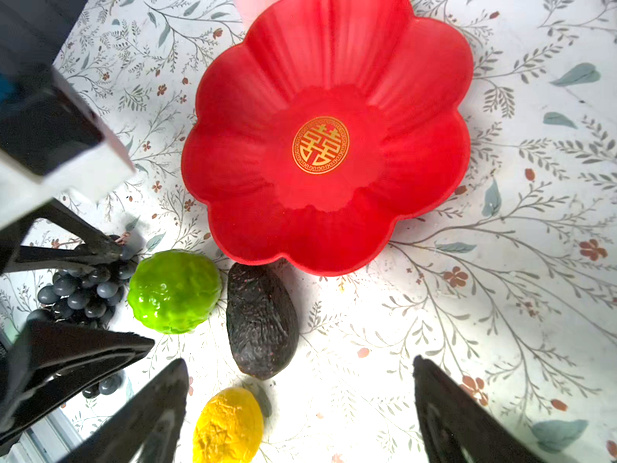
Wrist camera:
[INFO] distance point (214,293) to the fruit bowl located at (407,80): 25.3 cm
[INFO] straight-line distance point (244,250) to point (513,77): 27.2 cm
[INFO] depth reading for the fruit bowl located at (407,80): 23.2 cm
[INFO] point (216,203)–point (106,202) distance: 21.3 cm
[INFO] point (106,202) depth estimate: 34.0 cm
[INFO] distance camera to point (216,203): 23.5 cm
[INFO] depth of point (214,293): 24.0 cm
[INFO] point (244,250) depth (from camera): 21.9 cm
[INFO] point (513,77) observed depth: 22.7 cm
